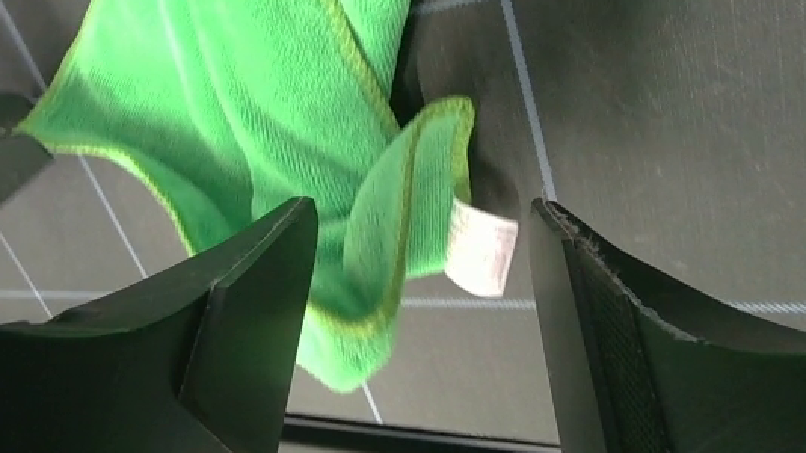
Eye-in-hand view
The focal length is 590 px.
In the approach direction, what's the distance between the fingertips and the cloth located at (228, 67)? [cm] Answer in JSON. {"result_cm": 5.6}
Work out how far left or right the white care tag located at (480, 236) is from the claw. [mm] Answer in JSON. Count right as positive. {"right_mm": 18}
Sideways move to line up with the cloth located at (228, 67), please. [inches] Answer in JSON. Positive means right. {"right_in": -2.4}
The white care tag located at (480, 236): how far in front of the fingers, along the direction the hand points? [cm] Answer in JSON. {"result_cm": 1.2}
